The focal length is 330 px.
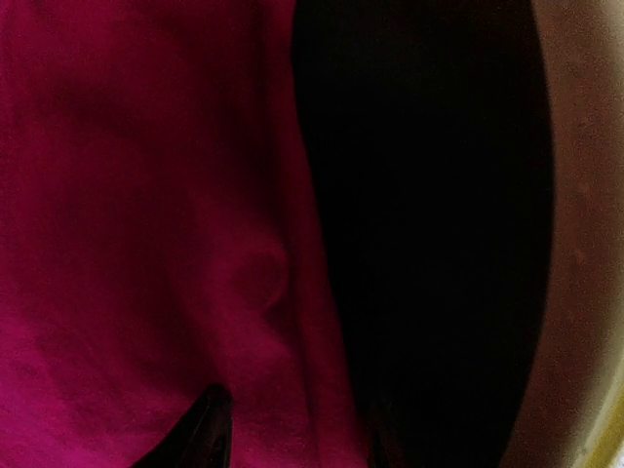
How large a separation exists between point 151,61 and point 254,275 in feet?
0.21

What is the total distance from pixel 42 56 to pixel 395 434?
0.13 meters

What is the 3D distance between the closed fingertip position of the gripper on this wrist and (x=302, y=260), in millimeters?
44

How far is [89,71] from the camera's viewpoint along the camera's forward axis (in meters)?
0.07

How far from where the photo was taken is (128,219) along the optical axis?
80 millimetres

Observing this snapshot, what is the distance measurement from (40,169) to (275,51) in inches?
2.98

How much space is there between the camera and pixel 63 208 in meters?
0.07

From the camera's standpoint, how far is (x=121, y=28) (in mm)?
66

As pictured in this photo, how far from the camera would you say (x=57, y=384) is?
0.260 ft

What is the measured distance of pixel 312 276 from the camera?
0.10 metres

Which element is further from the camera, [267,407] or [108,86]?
[267,407]

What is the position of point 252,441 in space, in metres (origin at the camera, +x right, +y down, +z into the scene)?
(-0.017, 0.069, 0.093)

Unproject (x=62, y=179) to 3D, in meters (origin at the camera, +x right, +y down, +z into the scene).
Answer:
(-0.063, -0.013, 0.071)

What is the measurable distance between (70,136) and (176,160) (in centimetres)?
3.1

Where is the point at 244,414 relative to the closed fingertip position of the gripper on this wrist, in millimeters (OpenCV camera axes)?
(-18, 6, 0)

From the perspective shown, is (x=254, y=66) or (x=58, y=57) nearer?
(x=58, y=57)

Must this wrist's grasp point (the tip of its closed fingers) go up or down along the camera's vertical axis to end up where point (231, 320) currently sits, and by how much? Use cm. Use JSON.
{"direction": "up", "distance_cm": 2.7}

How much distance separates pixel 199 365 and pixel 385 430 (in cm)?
5.6

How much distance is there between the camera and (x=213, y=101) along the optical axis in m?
0.08

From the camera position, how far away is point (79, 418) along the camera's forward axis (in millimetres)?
82

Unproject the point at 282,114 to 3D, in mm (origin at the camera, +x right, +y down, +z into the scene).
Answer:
(-6, -33, 93)

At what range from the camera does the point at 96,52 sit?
66 mm

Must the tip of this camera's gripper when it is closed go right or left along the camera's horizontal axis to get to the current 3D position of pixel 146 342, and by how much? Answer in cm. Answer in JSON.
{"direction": "left", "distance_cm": 4.4}

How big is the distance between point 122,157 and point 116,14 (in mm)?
39
